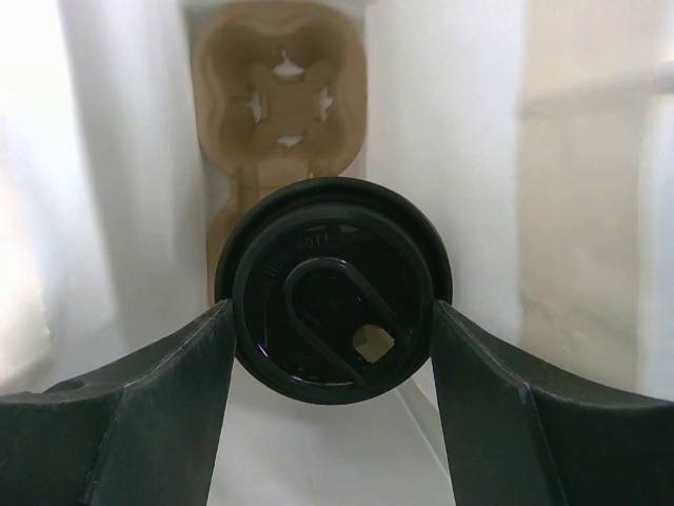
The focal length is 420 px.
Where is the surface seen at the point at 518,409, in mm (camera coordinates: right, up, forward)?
(32, -27, 72)

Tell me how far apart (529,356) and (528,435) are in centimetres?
2.8

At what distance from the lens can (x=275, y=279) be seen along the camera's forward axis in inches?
5.62

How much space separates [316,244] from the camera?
0.460 ft

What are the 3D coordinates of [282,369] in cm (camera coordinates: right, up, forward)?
(-2.0, -4.0, 14.8)

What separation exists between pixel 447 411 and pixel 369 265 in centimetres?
5.2

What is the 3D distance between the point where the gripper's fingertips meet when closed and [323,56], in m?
0.126

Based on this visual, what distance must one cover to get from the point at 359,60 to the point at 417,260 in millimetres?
112

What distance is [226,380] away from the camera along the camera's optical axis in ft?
0.410

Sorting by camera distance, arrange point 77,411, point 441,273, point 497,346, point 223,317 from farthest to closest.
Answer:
point 441,273 → point 223,317 → point 497,346 → point 77,411

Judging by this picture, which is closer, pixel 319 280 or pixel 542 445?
pixel 542 445

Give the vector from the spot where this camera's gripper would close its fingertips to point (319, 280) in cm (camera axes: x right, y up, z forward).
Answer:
(-0.5, 1.1, -0.6)

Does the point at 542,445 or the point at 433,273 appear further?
the point at 433,273

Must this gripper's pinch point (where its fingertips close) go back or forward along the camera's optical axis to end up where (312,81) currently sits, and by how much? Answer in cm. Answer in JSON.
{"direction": "forward", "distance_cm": 6.0}

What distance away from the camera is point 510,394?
3.00 inches

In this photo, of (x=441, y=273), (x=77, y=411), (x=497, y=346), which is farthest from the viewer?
(x=441, y=273)

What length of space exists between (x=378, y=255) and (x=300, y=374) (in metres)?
0.051

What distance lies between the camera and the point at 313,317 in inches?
5.73

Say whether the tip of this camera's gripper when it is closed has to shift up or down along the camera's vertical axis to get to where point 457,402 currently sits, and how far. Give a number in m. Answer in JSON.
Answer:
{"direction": "down", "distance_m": 0.019}

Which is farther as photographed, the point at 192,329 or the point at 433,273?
the point at 433,273

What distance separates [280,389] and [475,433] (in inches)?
2.97

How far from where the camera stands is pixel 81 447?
0.057m

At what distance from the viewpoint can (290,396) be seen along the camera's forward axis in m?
0.149

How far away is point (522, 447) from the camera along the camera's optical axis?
71mm

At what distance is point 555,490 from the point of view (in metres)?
0.065

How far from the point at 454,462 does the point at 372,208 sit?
0.267 feet

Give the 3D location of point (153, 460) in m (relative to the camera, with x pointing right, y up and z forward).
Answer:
(-0.035, -0.038, 0.077)
